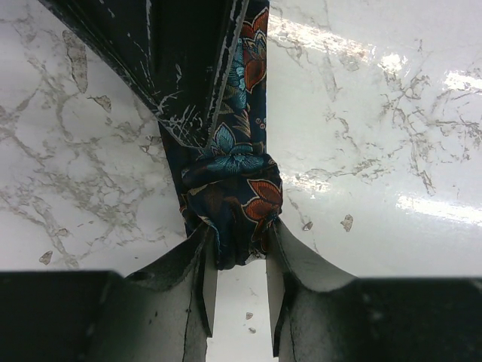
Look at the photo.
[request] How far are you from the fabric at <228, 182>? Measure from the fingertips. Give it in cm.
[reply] 2.5cm
